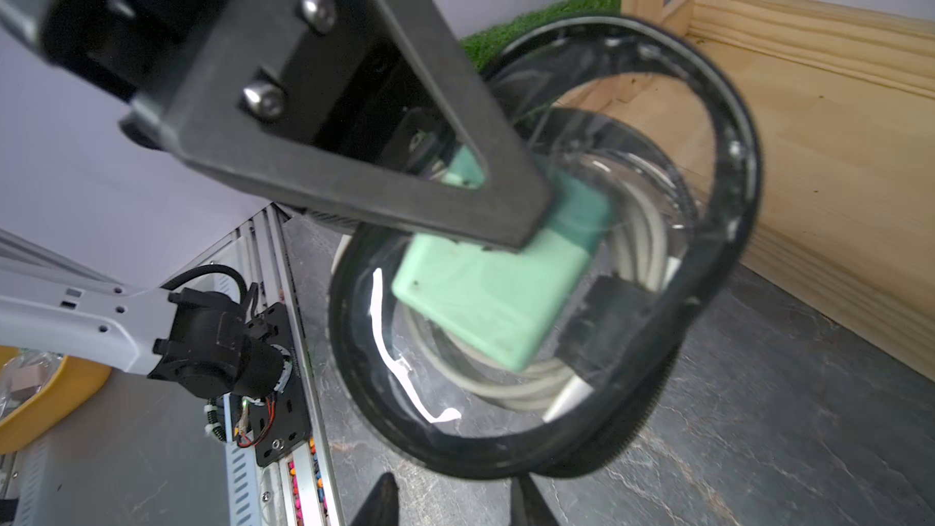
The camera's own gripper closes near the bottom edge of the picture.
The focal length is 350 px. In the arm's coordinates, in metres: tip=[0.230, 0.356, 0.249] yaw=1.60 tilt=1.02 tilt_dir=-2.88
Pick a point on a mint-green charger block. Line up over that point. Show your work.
Mint-green charger block: pixel (489, 299)
Where the gripper would land: (548, 505)
Gap right in the image: about 0.020 m, after correcting for the viewing angle (in raw pixels, the point is left of the landing spot)
Gap up in the image: about 0.037 m
Image right, in the arm's axes = (cos(yaw), sin(yaw)) = (cos(1.60), sin(1.60)) = (-0.029, 1.000)
Image up, in the arm's axes = (-sin(yaw), cos(yaw)) = (-1.000, -0.029)
Move = gap right * image right + gap up * image up = 0.020 * (-0.029, 1.000) + 0.037 * (-1.000, -0.029) = (-0.038, 0.019) m
Goal = tip + move = (0.230, 0.356) + (-0.038, 0.019) = (0.192, 0.375) m
Distance to move = sqrt((-0.038)^2 + 0.019^2) = 0.042 m
Lined up before the move (within 0.02 m)? 0.042 >= 0.02, so no
